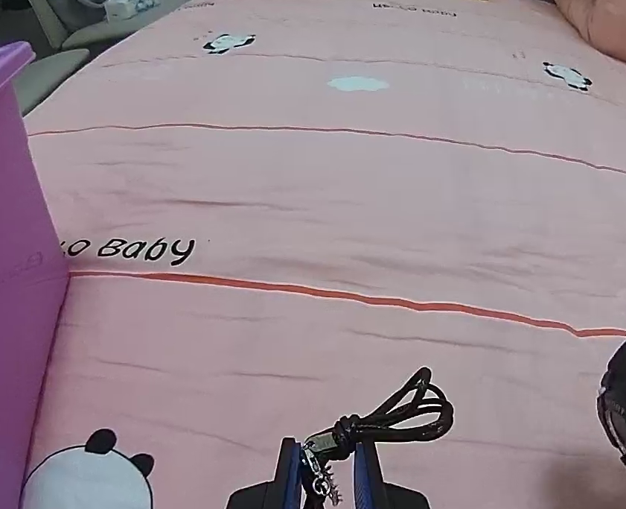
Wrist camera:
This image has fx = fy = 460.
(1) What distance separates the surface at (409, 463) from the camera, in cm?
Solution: 20.9
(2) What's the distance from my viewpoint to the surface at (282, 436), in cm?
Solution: 22.3
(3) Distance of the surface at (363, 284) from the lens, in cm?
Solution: 30.4
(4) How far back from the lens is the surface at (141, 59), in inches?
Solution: 28.5
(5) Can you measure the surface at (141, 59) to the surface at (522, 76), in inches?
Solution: 25.0
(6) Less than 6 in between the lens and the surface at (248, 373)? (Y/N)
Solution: N
